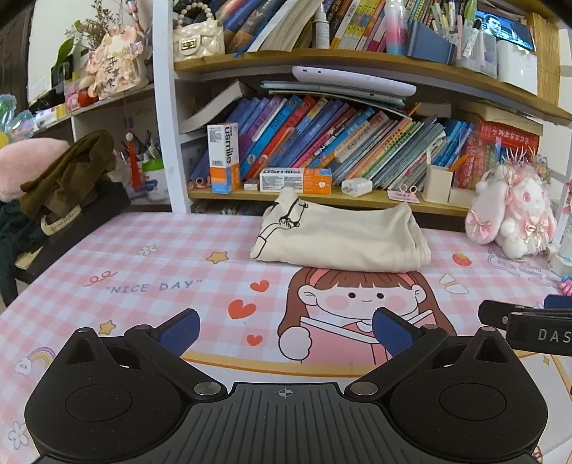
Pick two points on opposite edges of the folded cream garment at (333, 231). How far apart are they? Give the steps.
True size ≈ 24.0 cm
Opposite edges: (261, 223), (427, 243)
Apparent size = √((427 - 261)² + (243 - 223)²) = 167 px
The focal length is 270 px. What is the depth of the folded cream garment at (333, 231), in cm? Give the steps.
Depth = focal length · true size / apparent size = 270 · 24.0 / 167 = 38.8 cm
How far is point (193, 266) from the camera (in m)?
0.384
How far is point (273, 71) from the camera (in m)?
0.486
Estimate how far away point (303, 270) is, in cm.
37.2
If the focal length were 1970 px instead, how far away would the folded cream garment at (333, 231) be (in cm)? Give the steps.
Depth = focal length · true size / apparent size = 1970 · 24.0 / 167 = 283.1 cm
